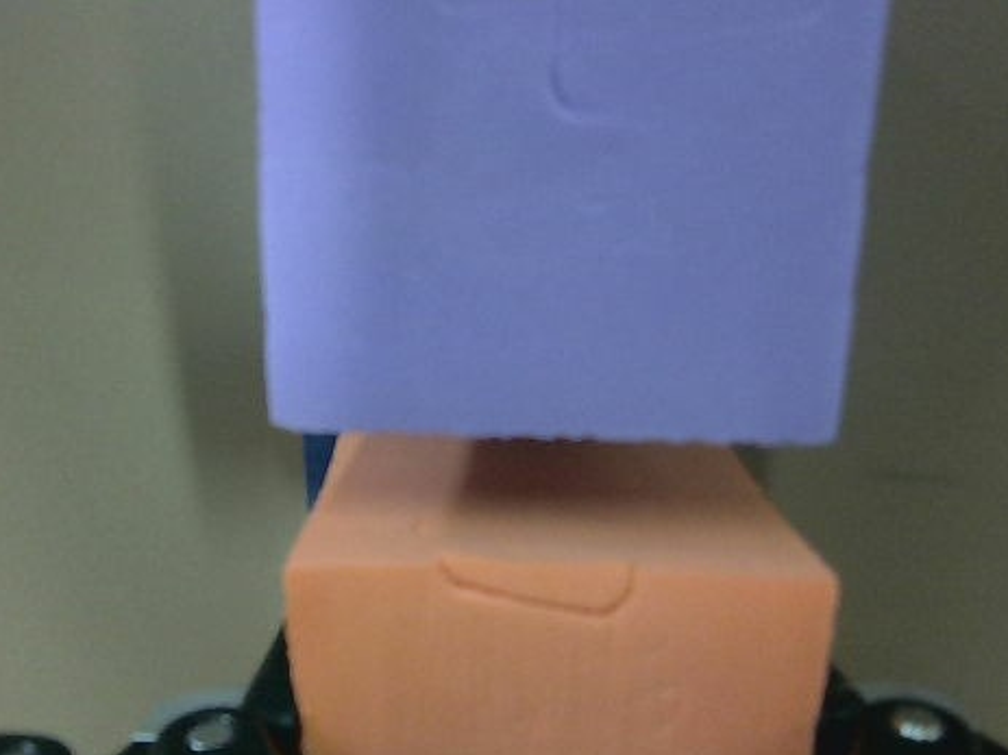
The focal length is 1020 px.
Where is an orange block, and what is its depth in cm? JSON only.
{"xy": [564, 708], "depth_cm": 11.2}
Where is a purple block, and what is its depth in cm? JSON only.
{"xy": [564, 140], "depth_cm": 9.7}
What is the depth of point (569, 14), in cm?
9.5
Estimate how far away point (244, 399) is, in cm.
17.0
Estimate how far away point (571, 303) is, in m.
0.101
